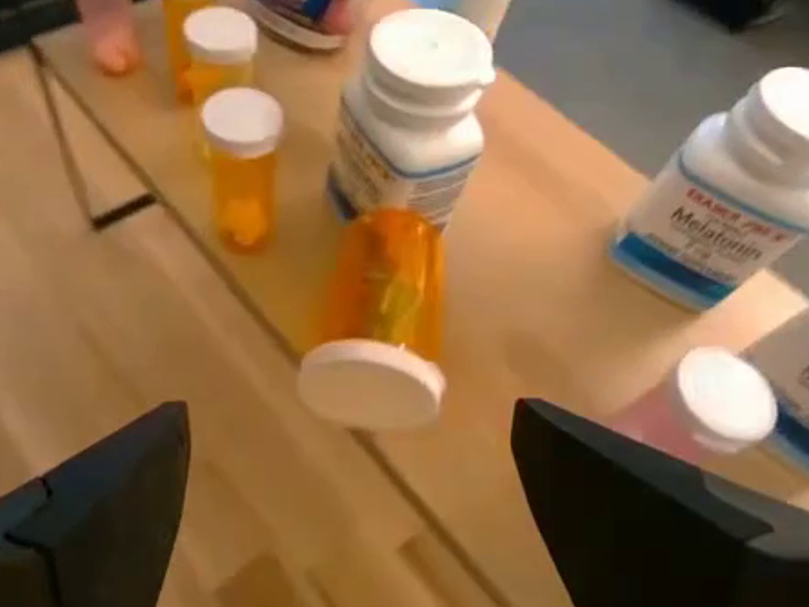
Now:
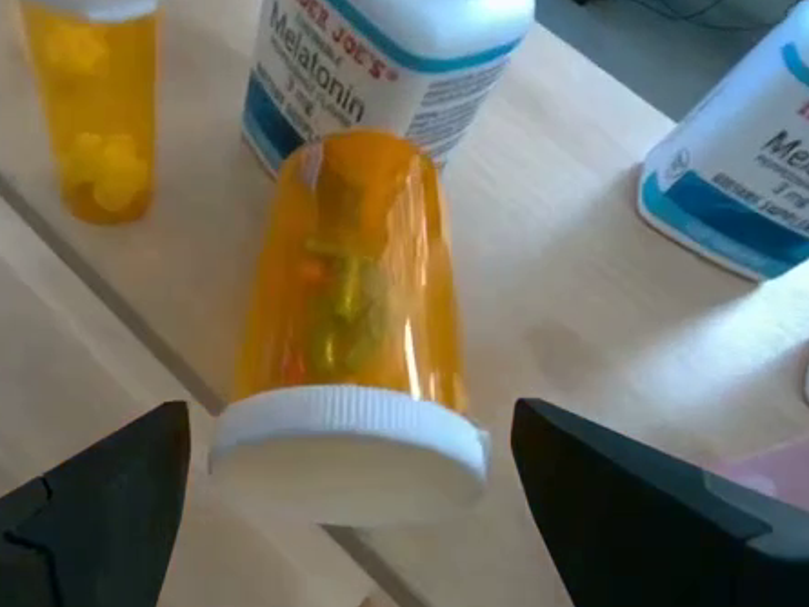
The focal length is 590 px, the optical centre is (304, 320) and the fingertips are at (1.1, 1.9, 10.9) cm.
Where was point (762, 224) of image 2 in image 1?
[683, 269]
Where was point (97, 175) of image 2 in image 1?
[239, 226]
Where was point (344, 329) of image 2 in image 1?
[382, 320]
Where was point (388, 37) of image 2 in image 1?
[389, 160]
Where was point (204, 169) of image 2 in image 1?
[301, 221]
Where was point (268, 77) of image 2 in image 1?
[337, 170]
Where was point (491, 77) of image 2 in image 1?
[463, 175]
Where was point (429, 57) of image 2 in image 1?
[412, 171]
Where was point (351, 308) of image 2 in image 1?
[387, 310]
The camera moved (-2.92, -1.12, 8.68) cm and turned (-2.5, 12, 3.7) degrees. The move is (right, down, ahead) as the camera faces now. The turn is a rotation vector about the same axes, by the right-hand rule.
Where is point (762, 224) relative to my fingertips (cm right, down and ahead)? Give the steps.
Match in image 1: (683, 269)
Lens distortion: small
Without the rotation = (683, 269) rotated by (2.5, -12, -3.7) degrees = (524, 231)
Parallax in x = 524 - 762 = -238 px
Pixels from centre = 524 - 304 = 220 px
Depth = (focal length · move right - pixels from centre · move ahead) / parallax = (590 · (-2.92) - 220 · 8.68) / (-238) = (-1722.8 - 1909.6) / (-238) = -3632.4 / (-238) = 15.3 cm
Right of the camera = (x - centre x) · depth / focal length = (762 - 304) · 15.3 / 590 = 11.9 cm
Down from the camera = (y - centre y) · depth / focal length = (224 - 320) · 15.3 / 590 = -2.5 cm
Offset = (right, down, depth) - fingertips = (11.9, -2.5, 15.3) - (1.1, 1.9, 10.9) = (10.8, -4.4, 4.4) cm
Between the fingers? no
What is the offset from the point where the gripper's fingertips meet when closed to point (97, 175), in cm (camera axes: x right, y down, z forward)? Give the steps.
Match in image 1: (239, 226)
Lens distortion: small
Without the rotation = (239, 226) rotated by (2.5, -12, -3.7) degrees = (101, 203)
Parallax in y = 203 - 175 = 28 px
Pixels from centre = 203 - 320 = -117 px
Depth = (focal length · move down - pixels from centre · move ahead) / parallax = (590 · (-1.12) - (-117) · 8.68) / 28 = (-660.8 - (-1015.56)) / 28 = 354.76 / 28 = 12.7 cm
Right of the camera = (x - centre x) · depth / focal length = (97 - 304) · 12.7 / 590 = -4.5 cm
Down from the camera = (y - centre y) · depth / focal length = (175 - 320) · 12.7 / 590 = -3.1 cm
Offset = (right, down, depth) - fingertips = (-4.5, -3.1, 12.7) - (1.1, 1.9, 10.9) = (-5.6, -5.0, 1.8) cm
Between the fingers? no
